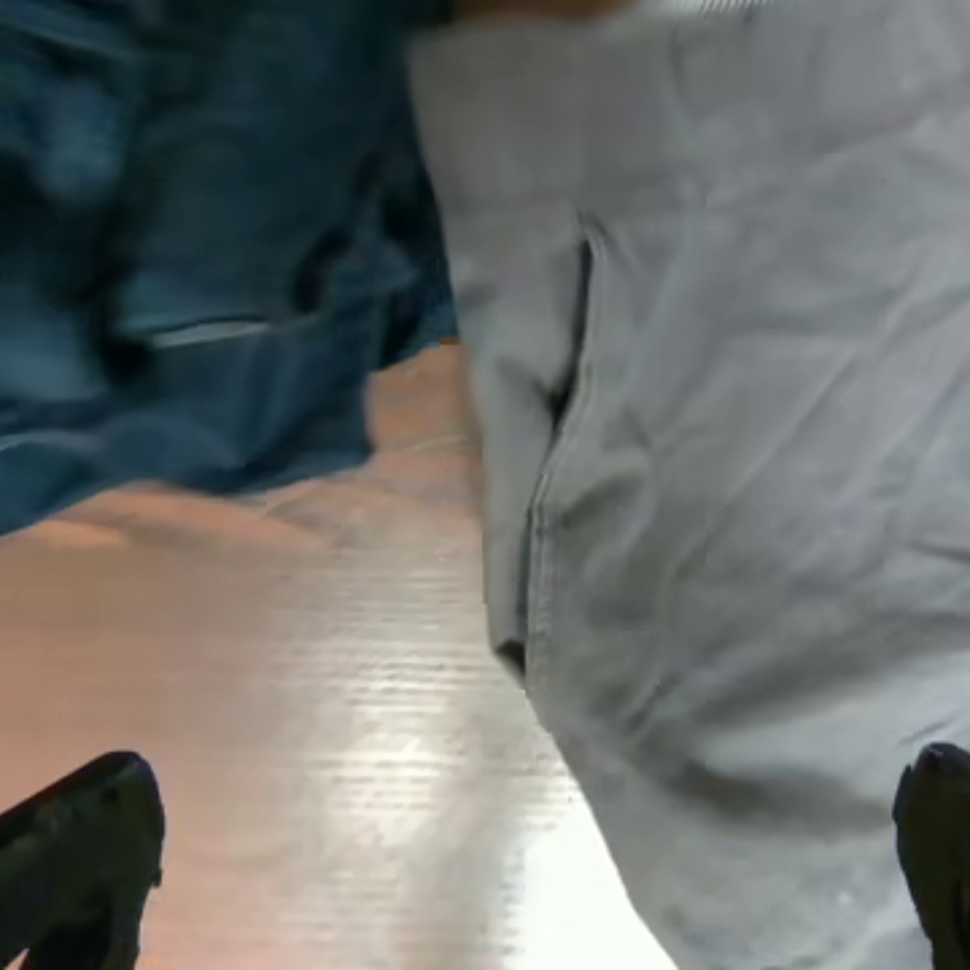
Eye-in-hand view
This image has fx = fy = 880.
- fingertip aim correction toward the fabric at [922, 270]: 11.8 centimetres to the right and 1.5 centimetres up.
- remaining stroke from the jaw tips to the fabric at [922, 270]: 19.4 centimetres.
